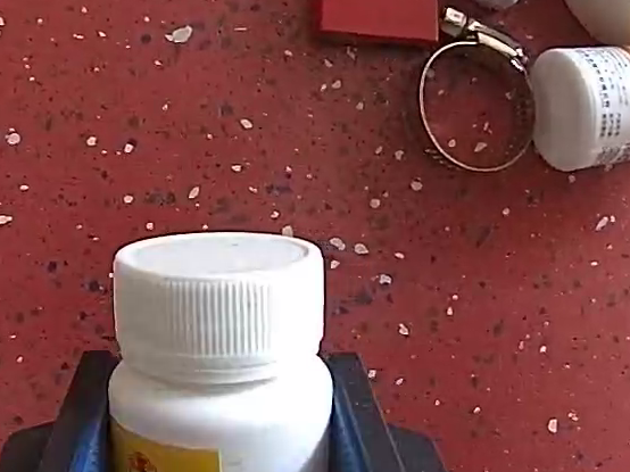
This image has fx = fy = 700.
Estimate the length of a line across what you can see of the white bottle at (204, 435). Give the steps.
Real span ≈ 3.2 cm
Edge pixels: (112, 435), (326, 435)
Apparent span = 326 − 112 = 214 px
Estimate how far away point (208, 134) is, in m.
0.17
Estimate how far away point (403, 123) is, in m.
0.17
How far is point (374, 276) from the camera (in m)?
0.17
